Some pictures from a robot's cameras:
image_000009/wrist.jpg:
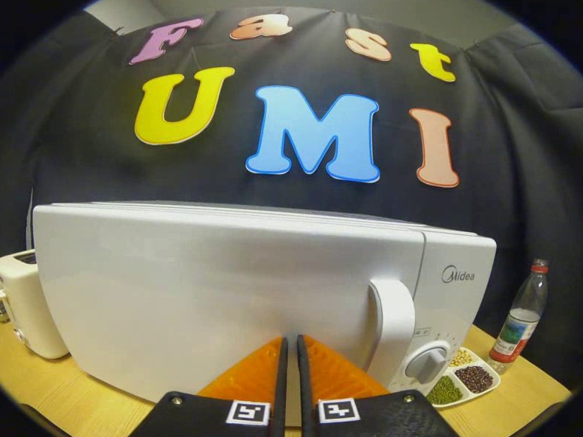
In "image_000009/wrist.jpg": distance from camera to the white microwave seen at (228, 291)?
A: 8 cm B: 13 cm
B
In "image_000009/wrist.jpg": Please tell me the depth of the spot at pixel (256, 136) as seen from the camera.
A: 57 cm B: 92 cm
A
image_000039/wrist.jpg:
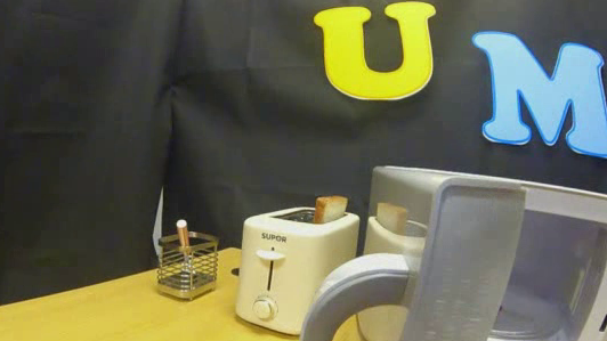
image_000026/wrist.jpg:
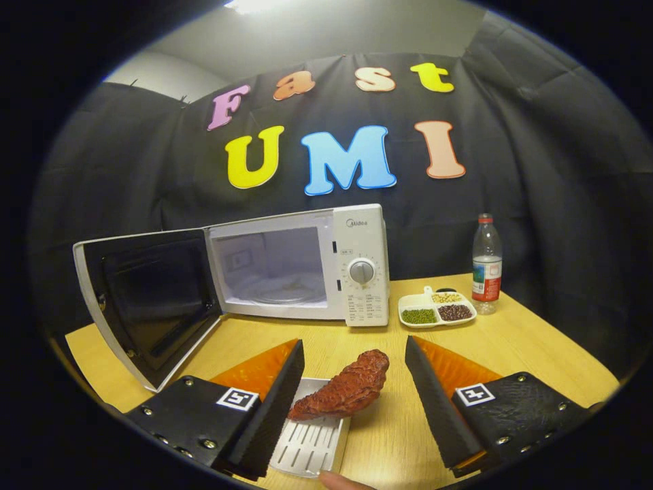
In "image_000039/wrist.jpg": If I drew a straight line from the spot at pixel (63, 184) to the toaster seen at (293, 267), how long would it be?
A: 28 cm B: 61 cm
B
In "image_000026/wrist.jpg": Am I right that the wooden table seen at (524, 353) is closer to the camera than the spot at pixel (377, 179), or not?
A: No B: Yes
B
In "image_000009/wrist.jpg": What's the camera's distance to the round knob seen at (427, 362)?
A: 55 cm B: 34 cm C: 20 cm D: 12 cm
D
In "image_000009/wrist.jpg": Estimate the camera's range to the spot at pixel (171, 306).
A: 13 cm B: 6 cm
A
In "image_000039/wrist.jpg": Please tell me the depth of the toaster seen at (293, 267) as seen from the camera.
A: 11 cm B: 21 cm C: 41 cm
C
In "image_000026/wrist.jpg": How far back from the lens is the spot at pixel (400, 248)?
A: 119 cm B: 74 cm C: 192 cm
B
